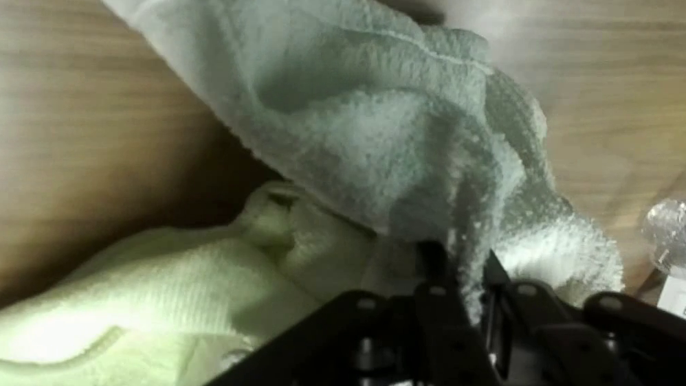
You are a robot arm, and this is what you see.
In this image, the depth of the pinched grey cloth located at 360,116 is roughly 5.8 inches.
In this image, the depth of the point at 369,71 is roughly 6.3 inches.
In this image, the depth of the point at 348,150 is roughly 5.8 inches.
In this image, the depth of the point at 258,115 is roughly 5.9 inches.
In this image, the depth of the point at 89,224 is roughly 8.3 inches.
In this image, the depth of the point at 574,321 is roughly 4.2 inches.
As for the point at 623,365 and the point at 346,129, the farther away is the point at 346,129.
